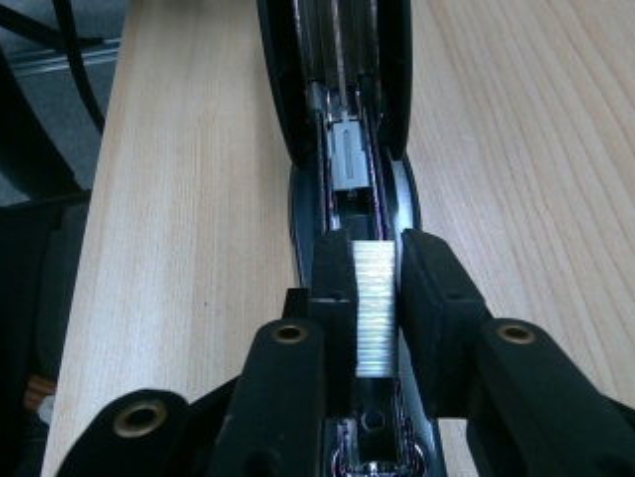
Out of pixel (304, 26) and pixel (503, 100), closest to the camera is pixel (304, 26).
In camera coordinates, pixel (560, 38) has a depth of twenty-two centimetres.
The vector from pixel (437, 404) to pixel (503, 100) has a length of eighteen centimetres.
Looking through the camera, pixel (614, 219) is about seventeen centimetres away.
Pixel (437, 404) and pixel (68, 148) differ in depth, and the closer of them is pixel (437, 404).
